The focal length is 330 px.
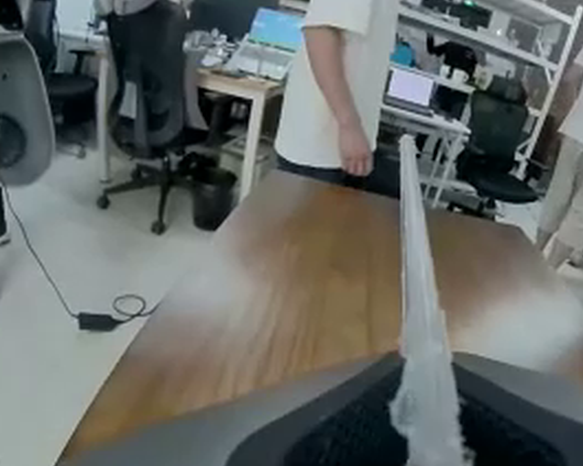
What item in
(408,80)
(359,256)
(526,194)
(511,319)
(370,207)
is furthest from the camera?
(408,80)

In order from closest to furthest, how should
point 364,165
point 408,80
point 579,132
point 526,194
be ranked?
point 364,165 < point 579,132 < point 526,194 < point 408,80

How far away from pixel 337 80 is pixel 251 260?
0.450 meters

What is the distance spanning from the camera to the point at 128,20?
1264 mm

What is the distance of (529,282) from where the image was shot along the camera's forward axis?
1.562 feet

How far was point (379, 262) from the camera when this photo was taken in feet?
1.613

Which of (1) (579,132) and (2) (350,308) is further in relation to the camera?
(1) (579,132)

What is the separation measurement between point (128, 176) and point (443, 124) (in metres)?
2.054

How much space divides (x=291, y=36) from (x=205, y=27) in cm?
68.8

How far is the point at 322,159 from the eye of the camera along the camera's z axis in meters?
0.842

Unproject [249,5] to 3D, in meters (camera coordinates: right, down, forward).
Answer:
(-0.376, -1.479, 2.004)

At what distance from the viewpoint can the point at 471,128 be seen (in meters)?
2.052

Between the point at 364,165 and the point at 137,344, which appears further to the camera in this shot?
the point at 364,165

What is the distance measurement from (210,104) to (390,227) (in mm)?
1416

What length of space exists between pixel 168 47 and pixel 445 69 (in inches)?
80.90

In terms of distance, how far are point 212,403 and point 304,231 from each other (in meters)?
0.306

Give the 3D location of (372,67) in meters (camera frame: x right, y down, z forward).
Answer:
(0.187, -0.427, 0.771)

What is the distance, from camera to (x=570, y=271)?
1861 millimetres

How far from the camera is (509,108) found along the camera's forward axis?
196.8 centimetres

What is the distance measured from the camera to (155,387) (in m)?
0.290

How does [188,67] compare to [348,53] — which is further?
[188,67]

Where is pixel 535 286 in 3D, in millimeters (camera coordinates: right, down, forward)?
(403, 109, 464)

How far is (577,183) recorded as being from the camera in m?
1.333
